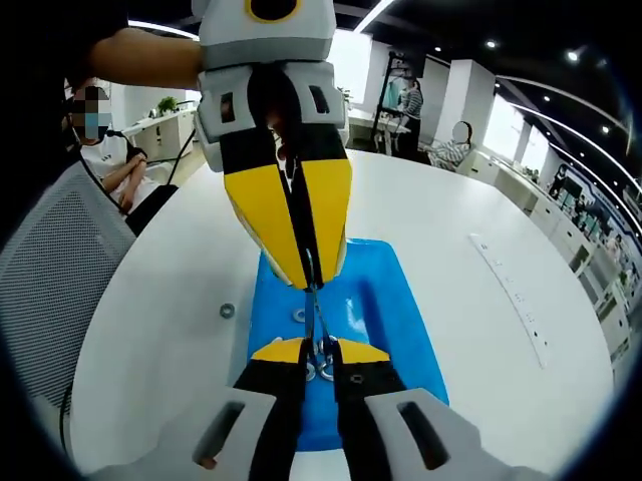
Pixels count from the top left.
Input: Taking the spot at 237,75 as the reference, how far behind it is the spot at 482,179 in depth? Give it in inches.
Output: about 88.5 inches
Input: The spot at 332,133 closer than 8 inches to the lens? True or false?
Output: true
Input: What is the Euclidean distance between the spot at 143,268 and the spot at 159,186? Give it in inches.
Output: about 28.9 inches
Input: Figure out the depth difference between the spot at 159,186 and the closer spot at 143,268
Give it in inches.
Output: about 19.3 inches
